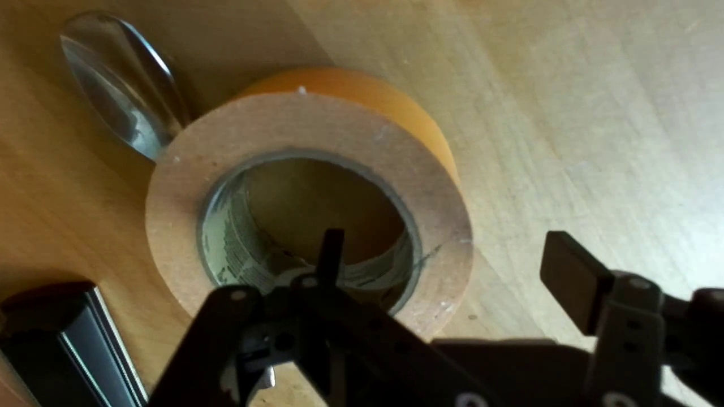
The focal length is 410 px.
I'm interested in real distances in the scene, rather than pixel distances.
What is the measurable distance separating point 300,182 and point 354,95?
0.223ft

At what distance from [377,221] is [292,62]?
8.0 centimetres

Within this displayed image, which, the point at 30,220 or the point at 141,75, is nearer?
the point at 141,75

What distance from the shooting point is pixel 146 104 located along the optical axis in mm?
167

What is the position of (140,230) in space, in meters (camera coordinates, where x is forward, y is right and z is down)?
(0.207, -0.112, 0.013)

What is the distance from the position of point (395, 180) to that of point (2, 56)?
17.3cm

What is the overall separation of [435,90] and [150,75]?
0.113 meters

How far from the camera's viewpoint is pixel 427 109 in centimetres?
17.2

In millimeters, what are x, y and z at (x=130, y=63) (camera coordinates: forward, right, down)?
(161, -91, -55)

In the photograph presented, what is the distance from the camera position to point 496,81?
0.165 metres

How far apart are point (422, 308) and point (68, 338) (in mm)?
176

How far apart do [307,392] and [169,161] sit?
173mm

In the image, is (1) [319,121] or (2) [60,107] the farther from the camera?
(2) [60,107]

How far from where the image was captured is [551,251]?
0.507ft

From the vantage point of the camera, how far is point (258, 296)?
112mm

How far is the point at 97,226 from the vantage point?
0.679 feet

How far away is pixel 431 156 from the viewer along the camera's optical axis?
0.428 feet

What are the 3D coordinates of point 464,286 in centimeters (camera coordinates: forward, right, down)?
(15.1, 3.6, 3.0)

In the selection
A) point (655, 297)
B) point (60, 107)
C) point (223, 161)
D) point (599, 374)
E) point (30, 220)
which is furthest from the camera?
point (30, 220)

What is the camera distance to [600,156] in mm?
174

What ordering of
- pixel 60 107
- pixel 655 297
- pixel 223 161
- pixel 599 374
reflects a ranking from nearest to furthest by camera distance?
pixel 599 374 → pixel 655 297 → pixel 223 161 → pixel 60 107

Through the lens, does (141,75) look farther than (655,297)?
Yes

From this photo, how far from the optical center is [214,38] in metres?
0.166
